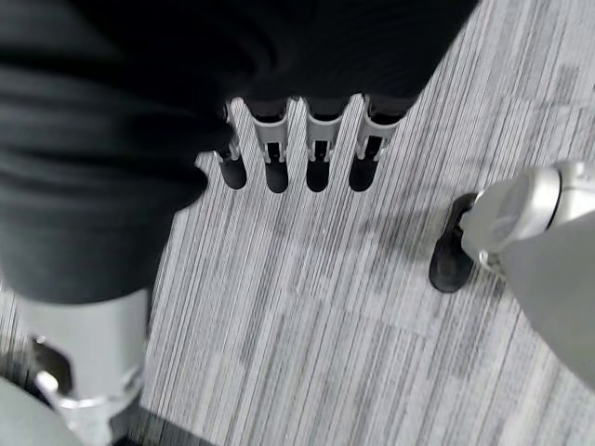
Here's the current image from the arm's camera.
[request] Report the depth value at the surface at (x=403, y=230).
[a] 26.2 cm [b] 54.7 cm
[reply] b
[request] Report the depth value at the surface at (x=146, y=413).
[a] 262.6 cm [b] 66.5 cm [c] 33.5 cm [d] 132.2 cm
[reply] b
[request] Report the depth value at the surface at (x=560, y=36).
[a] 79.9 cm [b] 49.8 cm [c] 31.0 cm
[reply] b
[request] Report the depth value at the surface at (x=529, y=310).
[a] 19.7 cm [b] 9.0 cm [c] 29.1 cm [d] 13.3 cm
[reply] a
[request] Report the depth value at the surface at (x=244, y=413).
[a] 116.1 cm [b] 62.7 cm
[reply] b
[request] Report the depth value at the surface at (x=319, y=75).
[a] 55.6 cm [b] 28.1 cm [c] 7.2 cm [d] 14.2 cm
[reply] c
